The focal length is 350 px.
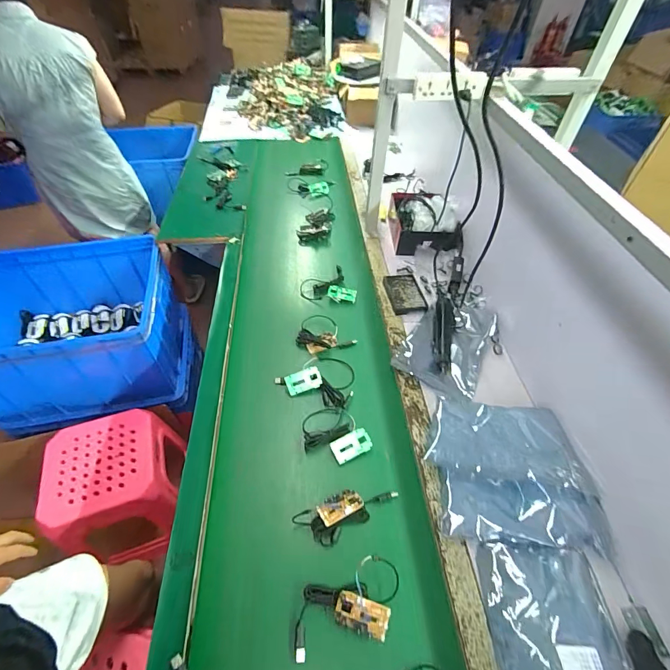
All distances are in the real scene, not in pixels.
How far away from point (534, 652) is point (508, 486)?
23.4cm

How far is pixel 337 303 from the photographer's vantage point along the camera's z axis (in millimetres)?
1005

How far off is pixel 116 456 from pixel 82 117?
1.343 m

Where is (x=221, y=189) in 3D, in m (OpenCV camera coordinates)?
(-0.477, -0.607, 1.473)

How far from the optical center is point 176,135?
2.063m

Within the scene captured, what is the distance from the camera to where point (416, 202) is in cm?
122.5

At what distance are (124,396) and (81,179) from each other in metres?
1.010

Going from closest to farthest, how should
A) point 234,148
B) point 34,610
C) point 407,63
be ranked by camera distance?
point 34,610
point 407,63
point 234,148

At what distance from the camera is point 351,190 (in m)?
1.484

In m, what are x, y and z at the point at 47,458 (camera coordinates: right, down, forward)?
(-0.825, 0.353, 0.963)

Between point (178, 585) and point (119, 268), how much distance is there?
1145 millimetres

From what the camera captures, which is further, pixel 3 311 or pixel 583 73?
pixel 3 311

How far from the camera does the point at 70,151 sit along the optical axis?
142.0 centimetres

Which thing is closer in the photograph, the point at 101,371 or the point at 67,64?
the point at 101,371

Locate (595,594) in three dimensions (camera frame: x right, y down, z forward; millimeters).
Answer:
(424, 424, 577)

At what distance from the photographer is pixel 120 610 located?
27.61 inches

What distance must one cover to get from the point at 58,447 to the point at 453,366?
1.134m

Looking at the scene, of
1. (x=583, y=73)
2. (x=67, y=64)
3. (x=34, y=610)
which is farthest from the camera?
(x=67, y=64)

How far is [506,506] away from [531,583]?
0.118 metres

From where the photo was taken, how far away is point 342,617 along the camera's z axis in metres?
0.530

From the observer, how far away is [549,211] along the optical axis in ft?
2.723

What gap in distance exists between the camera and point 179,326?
1.372 m

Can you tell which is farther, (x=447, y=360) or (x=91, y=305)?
(x=91, y=305)
